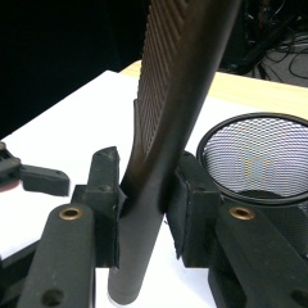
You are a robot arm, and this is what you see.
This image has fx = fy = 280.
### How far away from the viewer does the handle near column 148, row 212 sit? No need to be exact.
4 in

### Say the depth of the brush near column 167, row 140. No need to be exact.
3 in

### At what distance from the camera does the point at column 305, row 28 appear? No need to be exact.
70 in

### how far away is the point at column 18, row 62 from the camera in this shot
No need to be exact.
38 in

